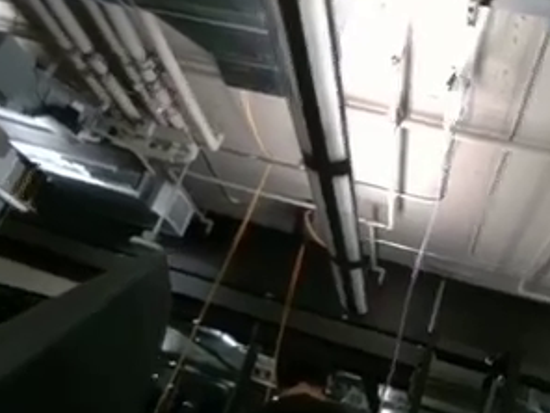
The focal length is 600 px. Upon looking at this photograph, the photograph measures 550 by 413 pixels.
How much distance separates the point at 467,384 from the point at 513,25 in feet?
10.319

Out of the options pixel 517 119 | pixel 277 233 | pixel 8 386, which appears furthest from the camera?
pixel 277 233

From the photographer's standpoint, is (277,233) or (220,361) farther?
(277,233)

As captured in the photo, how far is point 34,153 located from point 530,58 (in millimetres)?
4173

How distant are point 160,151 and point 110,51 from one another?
1.119m

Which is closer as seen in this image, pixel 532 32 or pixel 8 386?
pixel 8 386

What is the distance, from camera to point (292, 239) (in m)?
5.632

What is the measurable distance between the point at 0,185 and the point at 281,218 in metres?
2.424

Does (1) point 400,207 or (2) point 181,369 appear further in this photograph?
(2) point 181,369

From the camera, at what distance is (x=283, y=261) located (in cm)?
554.3

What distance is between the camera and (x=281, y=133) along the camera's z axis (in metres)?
4.070

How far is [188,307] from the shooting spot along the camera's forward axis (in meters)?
5.472

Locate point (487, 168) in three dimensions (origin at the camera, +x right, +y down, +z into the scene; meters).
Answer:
(1.283, -0.228, 3.509)

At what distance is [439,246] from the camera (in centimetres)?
471.2

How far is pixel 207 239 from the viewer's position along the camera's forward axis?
18.940 ft

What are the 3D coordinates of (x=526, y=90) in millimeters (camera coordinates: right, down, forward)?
(1221, -562, 2784)

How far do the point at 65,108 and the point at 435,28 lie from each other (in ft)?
9.107

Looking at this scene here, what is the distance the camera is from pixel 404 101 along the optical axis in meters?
3.251

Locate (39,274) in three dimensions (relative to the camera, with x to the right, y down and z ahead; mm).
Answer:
(-2036, 587, 5538)

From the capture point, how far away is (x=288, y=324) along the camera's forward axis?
5.237m

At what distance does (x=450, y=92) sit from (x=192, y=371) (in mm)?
3315

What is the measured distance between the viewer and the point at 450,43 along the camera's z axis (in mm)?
2701

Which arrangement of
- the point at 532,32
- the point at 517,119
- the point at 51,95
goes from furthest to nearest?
the point at 51,95 > the point at 517,119 > the point at 532,32
